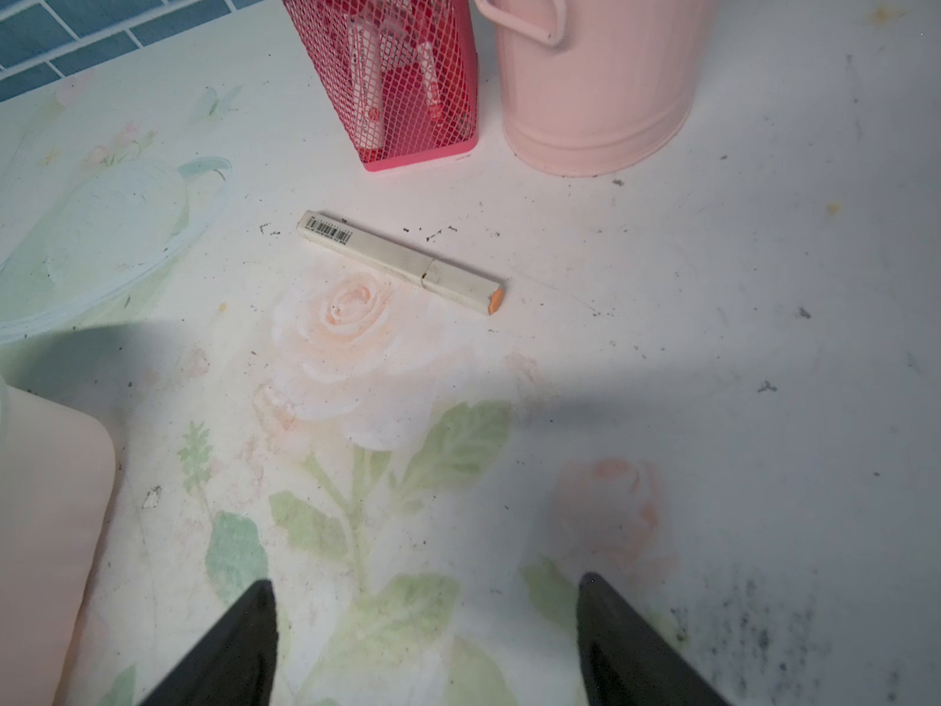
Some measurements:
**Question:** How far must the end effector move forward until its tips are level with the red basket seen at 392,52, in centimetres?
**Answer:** about 16.7 centimeters

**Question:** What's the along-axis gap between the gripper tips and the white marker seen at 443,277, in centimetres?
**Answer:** about 13.2 centimeters

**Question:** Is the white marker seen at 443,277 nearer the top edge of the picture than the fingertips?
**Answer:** yes

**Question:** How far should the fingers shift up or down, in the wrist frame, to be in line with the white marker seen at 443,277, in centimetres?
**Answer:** 3.6 centimeters up

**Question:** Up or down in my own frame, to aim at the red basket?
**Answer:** up

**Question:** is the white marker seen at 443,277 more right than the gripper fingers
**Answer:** yes

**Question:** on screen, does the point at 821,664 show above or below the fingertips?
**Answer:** below

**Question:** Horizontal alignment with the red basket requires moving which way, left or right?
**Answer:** left

